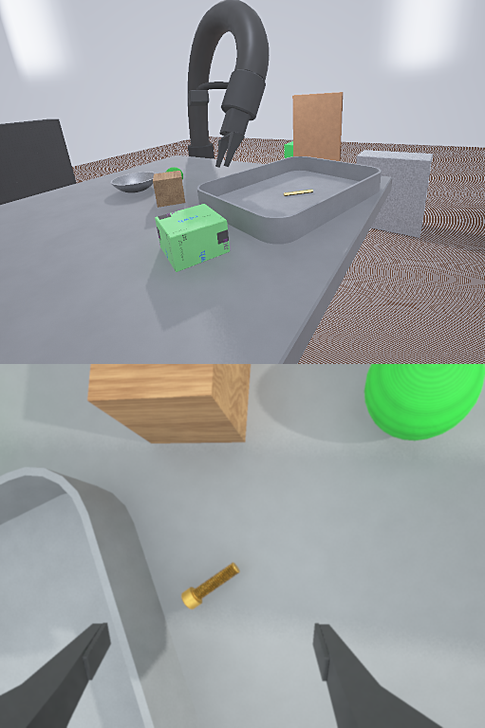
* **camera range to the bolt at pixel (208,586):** 0.17 m
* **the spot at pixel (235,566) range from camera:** 0.16 m
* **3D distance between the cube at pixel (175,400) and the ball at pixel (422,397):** 0.08 m
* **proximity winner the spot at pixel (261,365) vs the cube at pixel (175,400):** The cube at pixel (175,400)
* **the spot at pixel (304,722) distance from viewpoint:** 0.16 m
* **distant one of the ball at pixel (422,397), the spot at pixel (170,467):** The spot at pixel (170,467)
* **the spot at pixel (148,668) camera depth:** 0.15 m
